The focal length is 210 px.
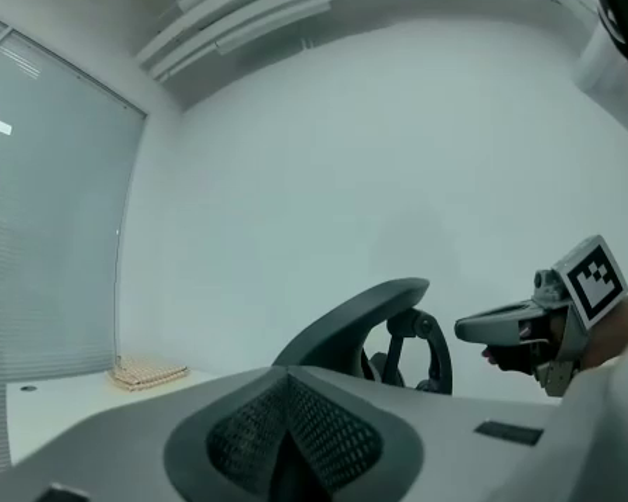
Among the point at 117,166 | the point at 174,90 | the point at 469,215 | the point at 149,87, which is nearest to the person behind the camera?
the point at 469,215

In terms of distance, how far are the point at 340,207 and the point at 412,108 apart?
1.953 feet

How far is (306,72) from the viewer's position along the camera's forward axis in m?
1.07

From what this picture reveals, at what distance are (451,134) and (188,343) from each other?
1.61 m

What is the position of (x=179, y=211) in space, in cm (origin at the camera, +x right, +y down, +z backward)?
(-82.6, -25.1, -114.0)

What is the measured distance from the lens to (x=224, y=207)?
1.04 m

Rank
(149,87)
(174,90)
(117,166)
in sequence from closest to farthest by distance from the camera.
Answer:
(117,166) < (149,87) < (174,90)

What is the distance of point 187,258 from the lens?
1.05 meters

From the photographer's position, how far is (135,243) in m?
0.96

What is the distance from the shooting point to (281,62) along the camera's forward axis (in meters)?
1.16

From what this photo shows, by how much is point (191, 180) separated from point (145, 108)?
2.178 ft

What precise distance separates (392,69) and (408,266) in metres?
1.03

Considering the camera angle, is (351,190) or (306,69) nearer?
(351,190)

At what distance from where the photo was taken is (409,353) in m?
0.69

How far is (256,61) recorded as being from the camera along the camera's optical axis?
1254 millimetres

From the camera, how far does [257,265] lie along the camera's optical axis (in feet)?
3.02

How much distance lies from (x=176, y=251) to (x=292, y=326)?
0.83 metres

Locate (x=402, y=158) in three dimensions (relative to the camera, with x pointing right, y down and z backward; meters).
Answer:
(0.374, -0.384, -0.830)

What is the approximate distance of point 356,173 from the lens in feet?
2.87

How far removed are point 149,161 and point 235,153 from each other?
0.61 meters

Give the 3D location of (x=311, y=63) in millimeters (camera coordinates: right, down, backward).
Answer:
(17, -1167, -1083)

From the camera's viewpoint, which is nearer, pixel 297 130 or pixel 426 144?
pixel 426 144
